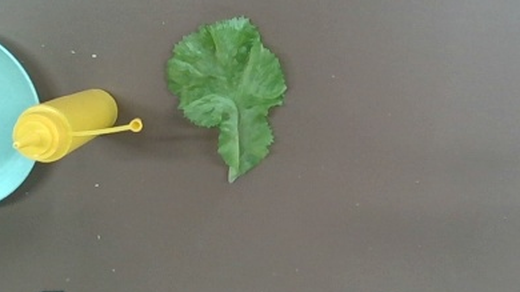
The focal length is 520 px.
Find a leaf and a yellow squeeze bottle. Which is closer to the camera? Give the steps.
Leaf: pixel (224, 78), depth ≈ 53.8 cm
Yellow squeeze bottle: pixel (50, 130), depth ≈ 40.7 cm
Comparison: 40.7 < 53.8
Closer: yellow squeeze bottle
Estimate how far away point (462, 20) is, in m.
0.536
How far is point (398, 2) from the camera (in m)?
0.533
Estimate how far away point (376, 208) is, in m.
0.570
